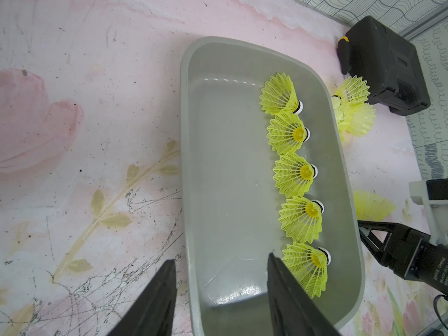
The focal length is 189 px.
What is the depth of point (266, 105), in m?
0.32
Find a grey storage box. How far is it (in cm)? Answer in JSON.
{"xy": [183, 145], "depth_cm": 19.1}
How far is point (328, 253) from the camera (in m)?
0.29
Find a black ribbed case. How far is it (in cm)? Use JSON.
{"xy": [385, 63], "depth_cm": 42.8}
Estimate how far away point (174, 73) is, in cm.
27.3
